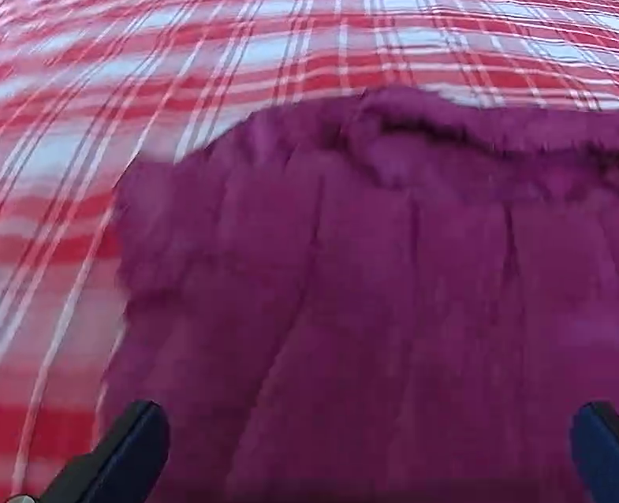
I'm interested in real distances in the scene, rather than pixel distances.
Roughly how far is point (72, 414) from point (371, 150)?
19.7 centimetres

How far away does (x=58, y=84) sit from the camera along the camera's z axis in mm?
454

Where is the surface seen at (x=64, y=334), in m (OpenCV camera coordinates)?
(-0.127, 0.041, 0.225)

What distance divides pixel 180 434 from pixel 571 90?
0.412 meters

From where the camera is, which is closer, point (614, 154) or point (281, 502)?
point (281, 502)

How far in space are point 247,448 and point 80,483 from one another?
0.086 meters

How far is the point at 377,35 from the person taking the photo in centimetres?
47.1

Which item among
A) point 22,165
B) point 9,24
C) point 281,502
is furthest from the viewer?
point 9,24

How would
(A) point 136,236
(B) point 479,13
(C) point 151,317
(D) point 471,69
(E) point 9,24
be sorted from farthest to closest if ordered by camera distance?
(E) point 9,24, (B) point 479,13, (D) point 471,69, (A) point 136,236, (C) point 151,317

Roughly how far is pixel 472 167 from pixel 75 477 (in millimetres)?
233

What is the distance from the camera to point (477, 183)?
244 millimetres

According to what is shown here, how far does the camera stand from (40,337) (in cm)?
22.4

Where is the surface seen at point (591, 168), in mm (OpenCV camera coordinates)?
(173, -53, 262)

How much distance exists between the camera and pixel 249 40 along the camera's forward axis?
0.484 m

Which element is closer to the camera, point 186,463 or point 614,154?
point 186,463

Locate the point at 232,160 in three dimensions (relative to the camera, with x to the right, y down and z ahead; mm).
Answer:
(-45, -52, 273)

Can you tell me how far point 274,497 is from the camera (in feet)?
0.471

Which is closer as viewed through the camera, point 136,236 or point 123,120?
point 136,236

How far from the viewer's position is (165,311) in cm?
20.1

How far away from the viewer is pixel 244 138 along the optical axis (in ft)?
0.934

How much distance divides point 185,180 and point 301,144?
2.70 inches

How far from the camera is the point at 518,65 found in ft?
1.358

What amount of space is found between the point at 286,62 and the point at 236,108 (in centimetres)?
9.3
